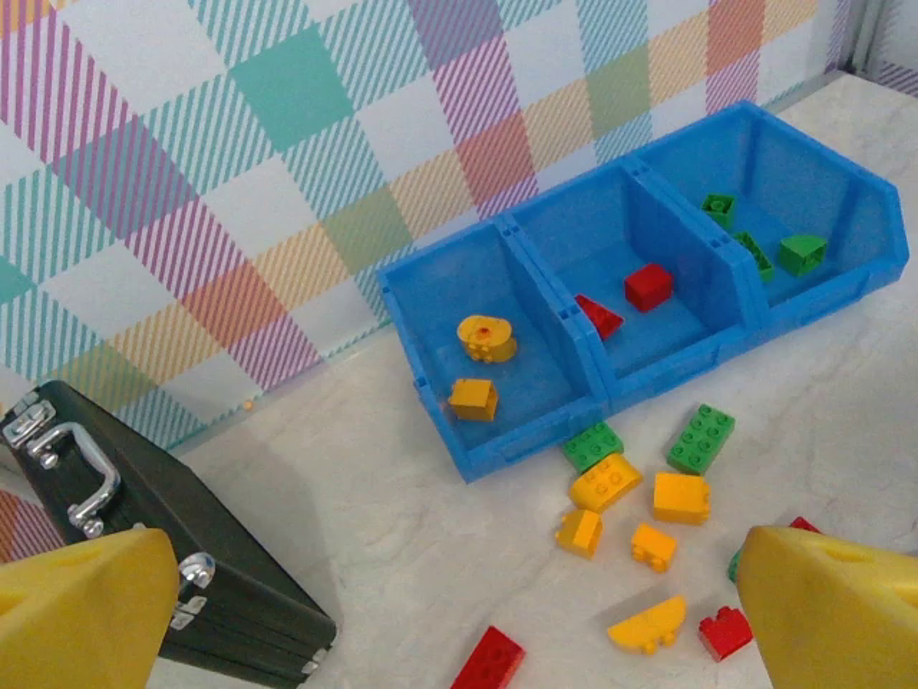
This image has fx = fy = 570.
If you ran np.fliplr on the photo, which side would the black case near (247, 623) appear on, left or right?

right

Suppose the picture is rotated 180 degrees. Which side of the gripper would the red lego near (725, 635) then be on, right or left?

left

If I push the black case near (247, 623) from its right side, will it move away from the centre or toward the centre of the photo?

away from the centre

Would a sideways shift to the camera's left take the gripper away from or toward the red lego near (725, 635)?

away from

